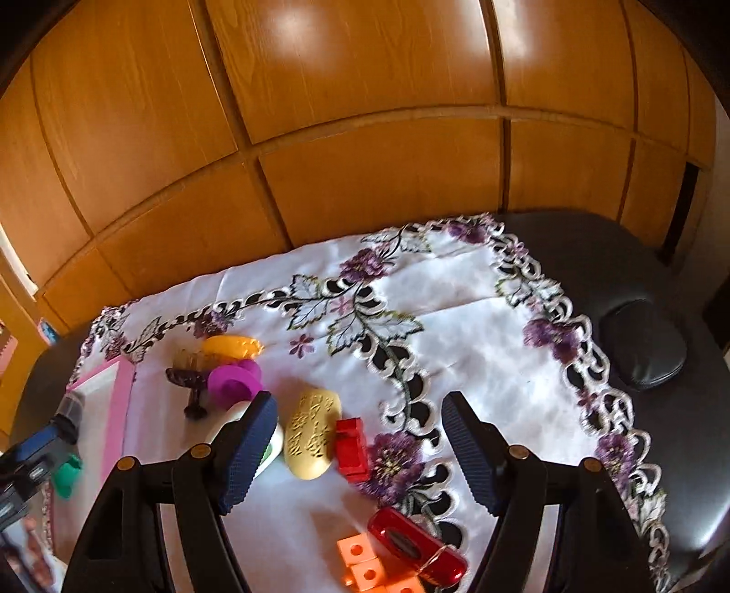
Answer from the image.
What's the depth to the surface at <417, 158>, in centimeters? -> 36 cm
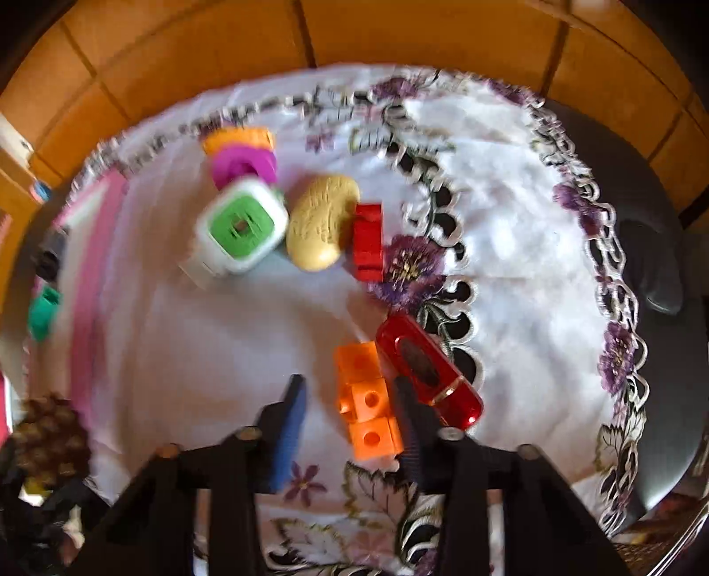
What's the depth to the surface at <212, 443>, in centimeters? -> 15 cm
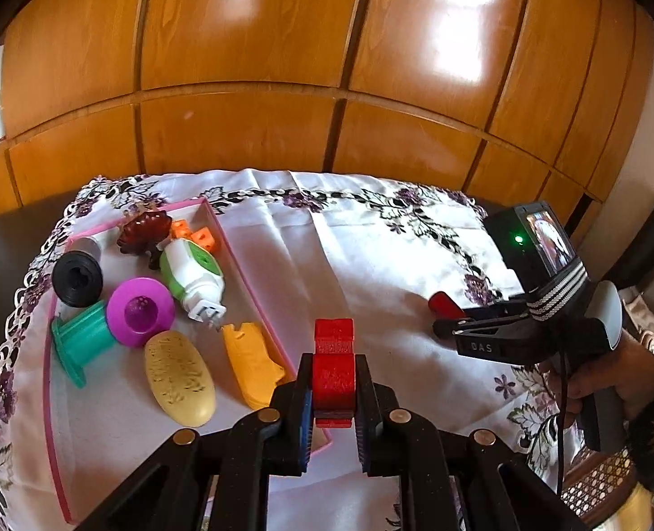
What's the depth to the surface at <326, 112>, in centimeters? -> 48 cm
